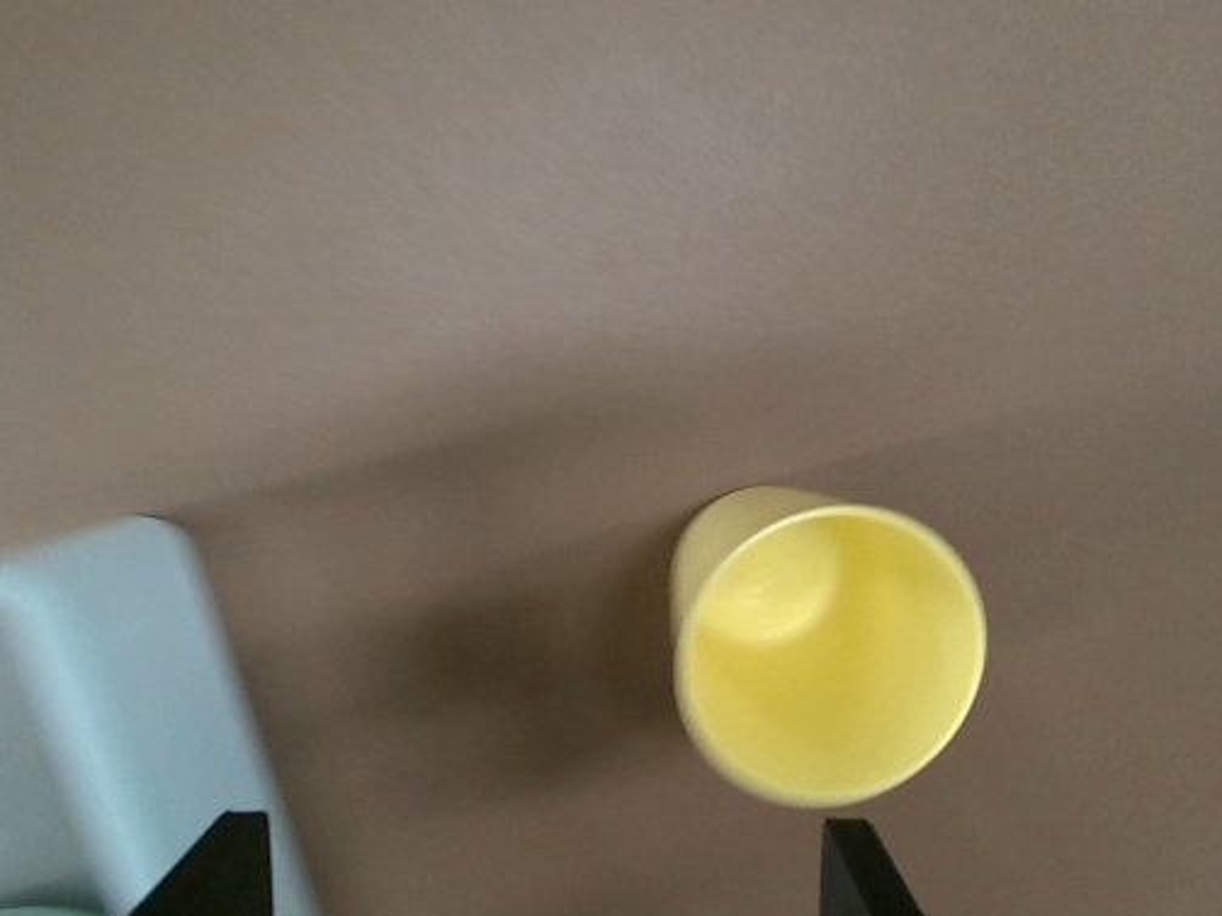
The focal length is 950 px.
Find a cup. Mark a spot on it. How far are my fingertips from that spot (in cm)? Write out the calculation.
Where the fingertips would meet: pixel (551, 833), depth ≈ 16.4 cm
Cup: pixel (827, 613), depth ≈ 30.5 cm
Forward = object depth − fingertip depth = 30.5 − 16.4 = 14.1 cm
Right of the fingertips ≈ 8.1 cm
Down from the fingertips ≈ -1.8 cm
Distance = √(forward² + right² + down²) = √(14.1² + 8.1² + (-1.8)²) = 16.4 cm
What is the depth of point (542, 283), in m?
0.286
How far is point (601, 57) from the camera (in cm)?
27.4
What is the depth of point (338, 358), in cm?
28.6
